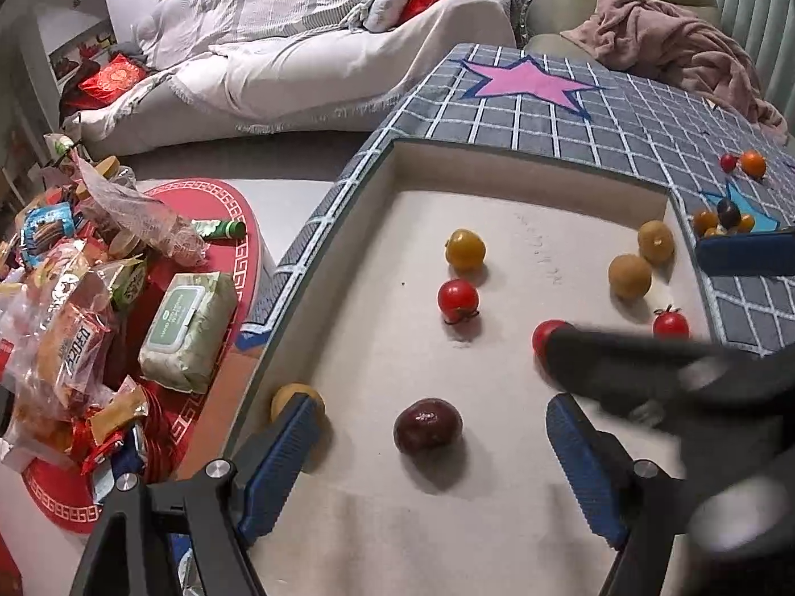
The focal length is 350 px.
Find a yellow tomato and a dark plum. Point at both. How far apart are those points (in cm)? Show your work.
Yellow tomato: pixel (464, 249), depth: about 18.5 cm
Dark plum: pixel (426, 425), depth: about 12.6 cm
Offset across the image: about 7.6 cm
Depth offset = 18.5 - 12.6 = 5.9 cm
Distance = sqrt(offset across the image^2 + depth offset^2) = sqrt(7.6^2 + 5.9^2) = 9.6 cm
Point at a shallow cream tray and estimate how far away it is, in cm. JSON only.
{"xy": [485, 511], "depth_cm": 12.5}
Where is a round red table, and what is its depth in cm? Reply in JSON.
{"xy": [222, 201], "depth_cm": 56.4}
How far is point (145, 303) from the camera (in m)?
0.363
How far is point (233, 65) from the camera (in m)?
0.924
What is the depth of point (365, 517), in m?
0.125
